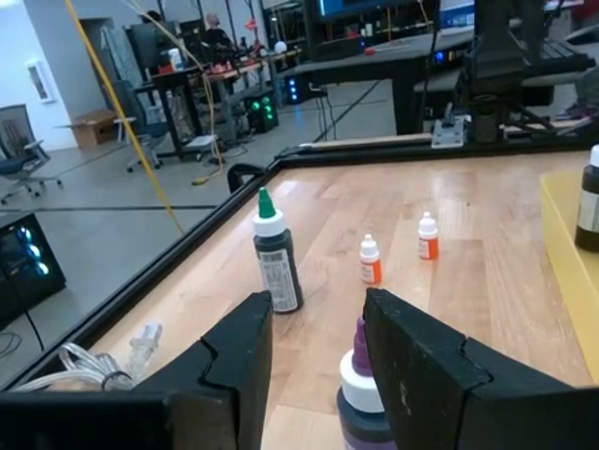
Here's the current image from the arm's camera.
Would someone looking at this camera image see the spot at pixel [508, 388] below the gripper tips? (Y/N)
Y

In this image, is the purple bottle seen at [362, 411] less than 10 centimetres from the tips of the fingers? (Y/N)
N

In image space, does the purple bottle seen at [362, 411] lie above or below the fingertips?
below

